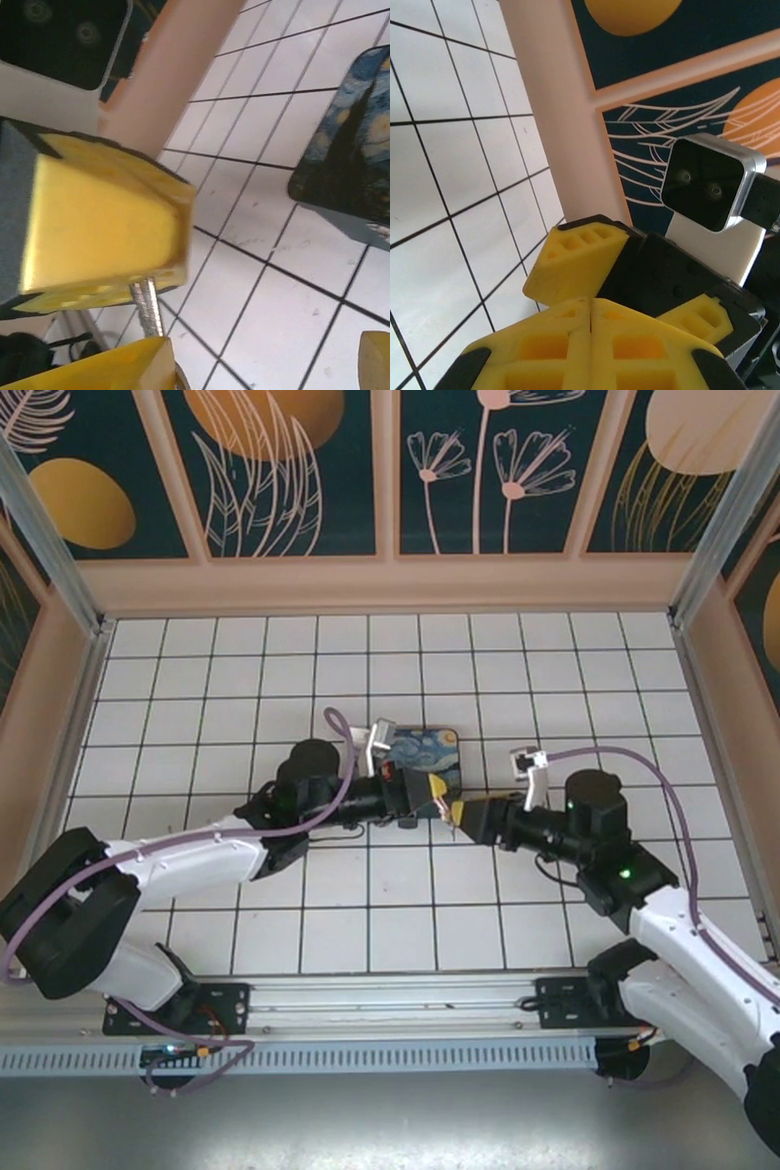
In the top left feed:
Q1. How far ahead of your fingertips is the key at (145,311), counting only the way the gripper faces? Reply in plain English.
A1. The gripper's remaining advance to be level with the key at (145,311) is 0.013 m.

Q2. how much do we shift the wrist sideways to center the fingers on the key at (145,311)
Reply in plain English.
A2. The sideways correction needed to align the end effector with the key at (145,311) is 0.031 m to the left.

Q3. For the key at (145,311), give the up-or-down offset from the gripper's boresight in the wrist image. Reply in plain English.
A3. Viewed through the wrist-mounted camera, the key at (145,311) is displaced vertically from the gripper's boresight by 0.001 m up.

